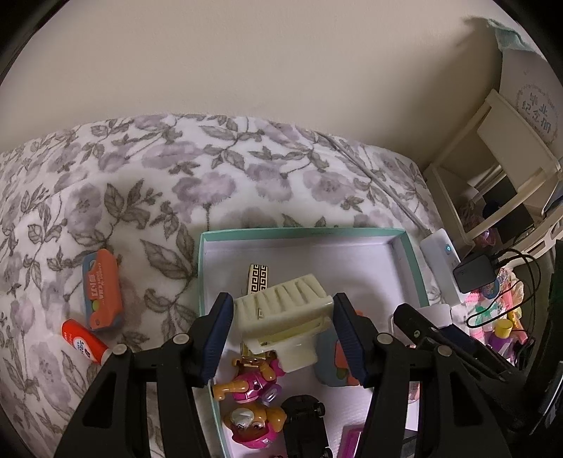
Measured from the camera, the surface at (342,196) is 26 cm away.
As for the surface at (451,291) and the surface at (185,327), the farther away is the surface at (451,291).
The estimated depth of the surface at (253,288) from the camera is 16 cm.
Judging by eye, the surface at (388,394) is 4 cm from the camera.
Comparing the surface at (134,196) and the surface at (438,320), the smaller distance from the camera belongs to the surface at (438,320).
